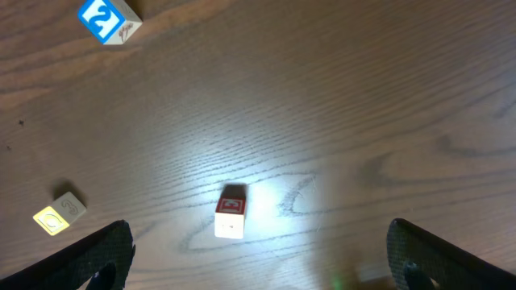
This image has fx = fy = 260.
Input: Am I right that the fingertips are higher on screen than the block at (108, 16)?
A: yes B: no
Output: B
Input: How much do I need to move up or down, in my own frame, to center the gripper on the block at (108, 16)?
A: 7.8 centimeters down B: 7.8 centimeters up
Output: B
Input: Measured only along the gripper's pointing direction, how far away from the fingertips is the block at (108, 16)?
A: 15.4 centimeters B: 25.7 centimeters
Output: A
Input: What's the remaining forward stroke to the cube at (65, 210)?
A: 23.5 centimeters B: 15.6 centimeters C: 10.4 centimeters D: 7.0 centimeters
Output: B
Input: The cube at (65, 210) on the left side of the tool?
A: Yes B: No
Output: A
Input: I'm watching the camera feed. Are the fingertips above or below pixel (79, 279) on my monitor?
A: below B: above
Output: B
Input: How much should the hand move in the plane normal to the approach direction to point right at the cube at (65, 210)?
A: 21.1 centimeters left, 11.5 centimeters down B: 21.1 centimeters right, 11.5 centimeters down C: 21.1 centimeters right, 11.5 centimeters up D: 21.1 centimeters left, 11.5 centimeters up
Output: A
